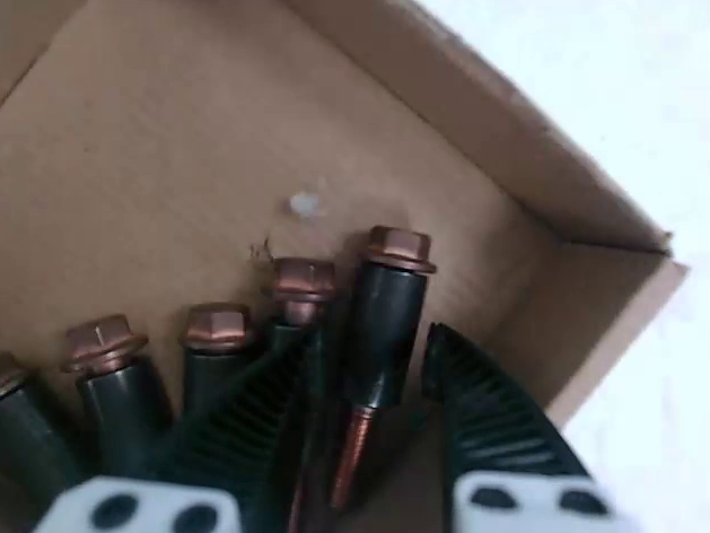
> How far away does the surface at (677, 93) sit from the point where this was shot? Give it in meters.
0.159 m
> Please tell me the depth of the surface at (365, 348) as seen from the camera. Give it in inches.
5.5 in
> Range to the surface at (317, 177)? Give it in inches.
6.3 in
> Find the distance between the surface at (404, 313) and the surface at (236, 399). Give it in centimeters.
5.5 cm
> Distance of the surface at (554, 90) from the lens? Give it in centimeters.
15.7 cm
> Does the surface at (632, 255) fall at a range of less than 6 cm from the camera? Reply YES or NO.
NO
